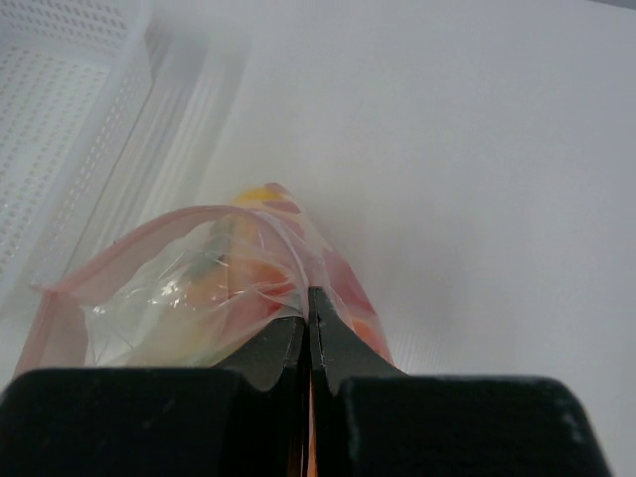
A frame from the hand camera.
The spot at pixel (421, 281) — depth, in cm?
38.6 centimetres from the camera.
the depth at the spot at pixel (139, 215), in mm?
Close to 403 millimetres.
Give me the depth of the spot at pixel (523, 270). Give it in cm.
It's 38.7 centimetres away.
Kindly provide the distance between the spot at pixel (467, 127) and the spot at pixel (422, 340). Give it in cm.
23.4 centimetres or so.
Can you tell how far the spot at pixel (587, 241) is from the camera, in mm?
I'd estimate 394 millimetres.
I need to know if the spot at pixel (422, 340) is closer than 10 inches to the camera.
no
